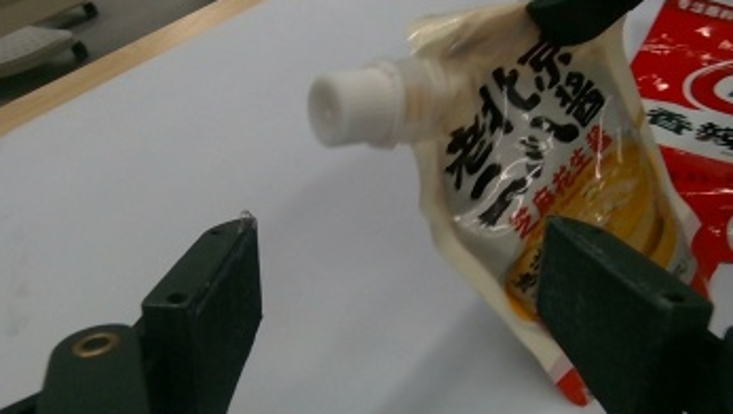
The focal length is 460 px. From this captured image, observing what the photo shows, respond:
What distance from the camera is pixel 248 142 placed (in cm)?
30.7

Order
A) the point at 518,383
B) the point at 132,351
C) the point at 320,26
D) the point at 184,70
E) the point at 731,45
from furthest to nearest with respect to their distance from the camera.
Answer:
the point at 320,26 > the point at 184,70 > the point at 731,45 > the point at 518,383 > the point at 132,351

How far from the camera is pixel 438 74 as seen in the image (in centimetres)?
12.0

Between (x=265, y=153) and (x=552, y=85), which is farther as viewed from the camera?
(x=265, y=153)

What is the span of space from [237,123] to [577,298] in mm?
278

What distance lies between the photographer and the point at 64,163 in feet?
1.018

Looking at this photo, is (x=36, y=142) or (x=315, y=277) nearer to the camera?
(x=315, y=277)

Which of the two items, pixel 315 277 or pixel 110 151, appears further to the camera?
pixel 110 151

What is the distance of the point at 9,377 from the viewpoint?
0.686 ft

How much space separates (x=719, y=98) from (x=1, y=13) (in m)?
1.435

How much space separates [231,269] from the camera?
8.3 cm

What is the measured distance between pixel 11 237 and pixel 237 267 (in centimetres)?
26.5

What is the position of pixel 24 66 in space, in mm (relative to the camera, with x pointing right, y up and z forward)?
(-1150, 472, 1504)

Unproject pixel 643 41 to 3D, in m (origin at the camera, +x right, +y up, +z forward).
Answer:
(0.193, 0.116, 0.328)

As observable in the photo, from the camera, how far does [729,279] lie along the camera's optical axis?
0.691 feet

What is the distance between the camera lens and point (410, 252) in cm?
23.7

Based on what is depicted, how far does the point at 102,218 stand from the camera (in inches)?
10.75

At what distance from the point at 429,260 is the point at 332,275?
0.163 feet

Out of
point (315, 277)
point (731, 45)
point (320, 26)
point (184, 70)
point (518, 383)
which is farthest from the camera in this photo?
point (320, 26)

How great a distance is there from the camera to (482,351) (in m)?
0.199

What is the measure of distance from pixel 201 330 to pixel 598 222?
13.6 centimetres

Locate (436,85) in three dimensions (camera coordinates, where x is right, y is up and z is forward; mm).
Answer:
(18, 31, 120)
